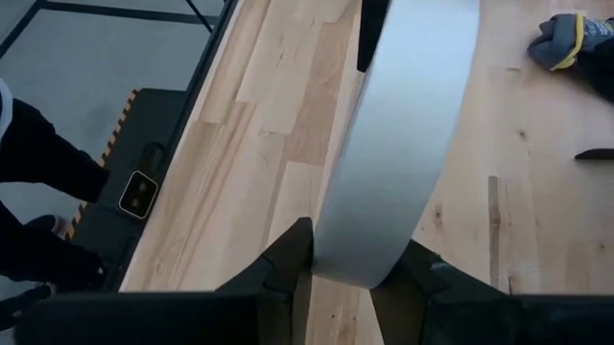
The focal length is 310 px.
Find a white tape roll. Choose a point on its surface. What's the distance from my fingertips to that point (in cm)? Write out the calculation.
Where the fingertips would meet: pixel (337, 226), depth ≈ 10.9 cm
White tape roll: pixel (401, 128), depth ≈ 6.0 cm
Forward = object depth - fingertip depth = 6.0 - 10.9 = -4.9 cm
Right of the fingertips ≈ 0.8 cm
Down from the fingertips ≈ -2.7 cm
Total distance = √(forward² + right² + down²) = √((-4.9)² + 0.8² + (-2.7)²) = 5.7 cm
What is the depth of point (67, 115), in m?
1.563
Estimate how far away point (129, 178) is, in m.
0.311
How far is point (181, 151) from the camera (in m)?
0.384
